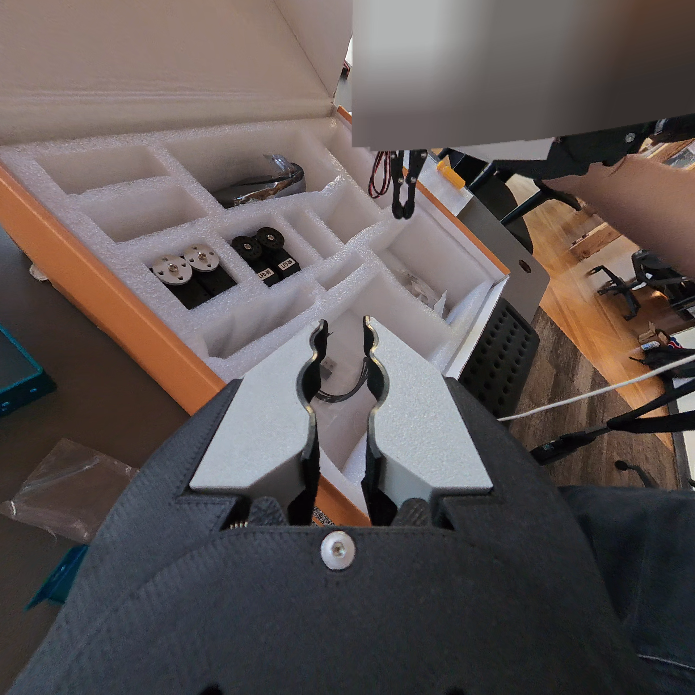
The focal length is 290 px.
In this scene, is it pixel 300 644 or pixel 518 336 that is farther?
pixel 518 336

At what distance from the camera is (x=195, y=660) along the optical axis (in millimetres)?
39

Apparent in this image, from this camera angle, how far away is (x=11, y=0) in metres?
0.164

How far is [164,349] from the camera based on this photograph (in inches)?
5.56

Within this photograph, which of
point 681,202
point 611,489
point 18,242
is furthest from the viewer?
point 611,489

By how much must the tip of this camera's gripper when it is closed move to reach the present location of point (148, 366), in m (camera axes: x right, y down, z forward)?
(-0.125, 0.026, 0.031)

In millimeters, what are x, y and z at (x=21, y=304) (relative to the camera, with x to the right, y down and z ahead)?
(-209, -27, 187)

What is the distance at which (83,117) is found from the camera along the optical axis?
0.578 feet

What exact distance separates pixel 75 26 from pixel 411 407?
30.6 cm

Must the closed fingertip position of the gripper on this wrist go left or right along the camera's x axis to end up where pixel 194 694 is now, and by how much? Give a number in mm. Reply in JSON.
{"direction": "left", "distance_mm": 19}

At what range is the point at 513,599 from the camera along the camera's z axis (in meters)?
0.045

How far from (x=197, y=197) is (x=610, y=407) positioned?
276.5 centimetres

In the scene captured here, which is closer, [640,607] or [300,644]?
[300,644]

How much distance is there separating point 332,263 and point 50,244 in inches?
6.43

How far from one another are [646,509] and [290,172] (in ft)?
1.596

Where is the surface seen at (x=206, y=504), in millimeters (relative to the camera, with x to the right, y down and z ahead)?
(-29, 33, 61)

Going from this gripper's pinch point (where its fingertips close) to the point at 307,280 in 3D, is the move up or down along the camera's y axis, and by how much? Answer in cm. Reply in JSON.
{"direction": "up", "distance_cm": 3.5}

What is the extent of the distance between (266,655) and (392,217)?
0.329m

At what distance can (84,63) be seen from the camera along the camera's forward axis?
181mm

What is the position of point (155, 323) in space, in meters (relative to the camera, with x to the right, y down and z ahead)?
(-0.088, -0.011, 0.135)

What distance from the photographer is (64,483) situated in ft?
0.510

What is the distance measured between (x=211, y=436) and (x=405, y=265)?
0.358 meters

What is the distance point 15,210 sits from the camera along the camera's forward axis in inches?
5.70

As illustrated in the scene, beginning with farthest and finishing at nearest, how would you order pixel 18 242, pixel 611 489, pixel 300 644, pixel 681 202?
1. pixel 611 489
2. pixel 681 202
3. pixel 18 242
4. pixel 300 644

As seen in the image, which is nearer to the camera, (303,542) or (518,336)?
(303,542)

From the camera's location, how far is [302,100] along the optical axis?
12.01 inches

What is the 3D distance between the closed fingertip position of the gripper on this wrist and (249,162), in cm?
22.3
